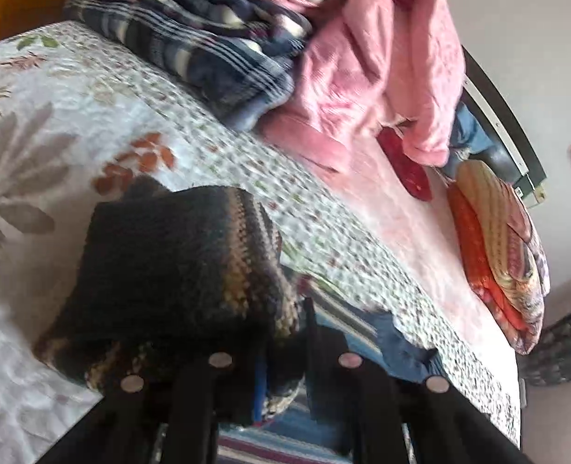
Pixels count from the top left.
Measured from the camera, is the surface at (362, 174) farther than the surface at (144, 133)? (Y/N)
Y.

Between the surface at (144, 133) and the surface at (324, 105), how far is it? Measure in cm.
29.7 cm.

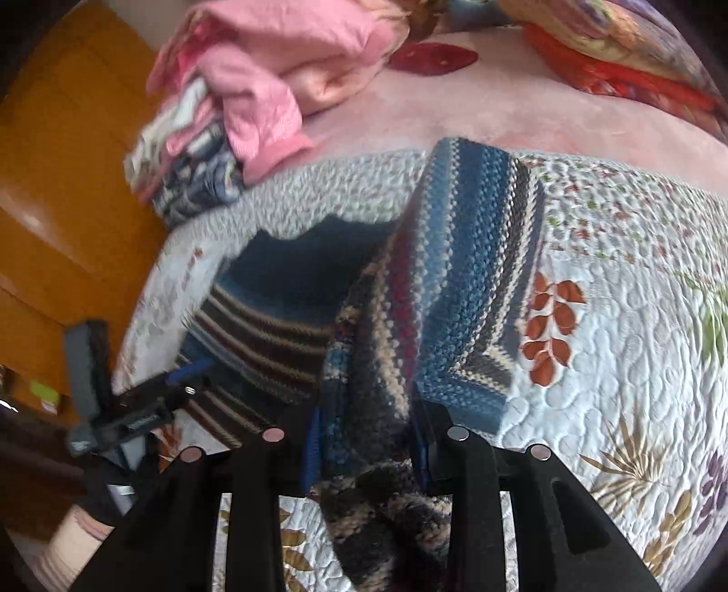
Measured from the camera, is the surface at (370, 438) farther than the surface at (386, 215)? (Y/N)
N.

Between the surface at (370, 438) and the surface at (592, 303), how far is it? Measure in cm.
21.9 cm.

